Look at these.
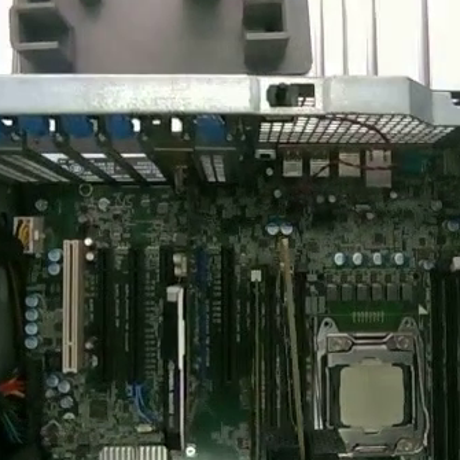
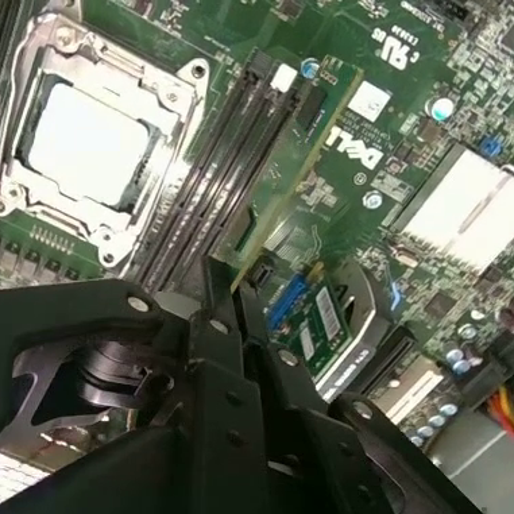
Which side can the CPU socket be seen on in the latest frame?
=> Left
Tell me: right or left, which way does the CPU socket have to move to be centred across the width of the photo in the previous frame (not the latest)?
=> Left
